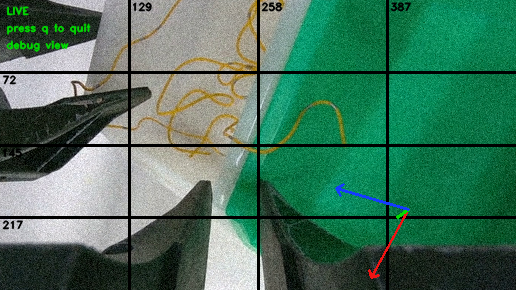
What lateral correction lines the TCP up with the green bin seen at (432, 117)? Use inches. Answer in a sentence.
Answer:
The side-to-side move that centers the gripper on the green bin seen at (432, 117) is 4.3 in right.
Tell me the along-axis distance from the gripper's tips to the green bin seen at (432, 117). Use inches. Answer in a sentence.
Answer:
Depth-wise, along the approach, the green bin seen at (432, 117) lies in front of the fingers by 1.7 in.
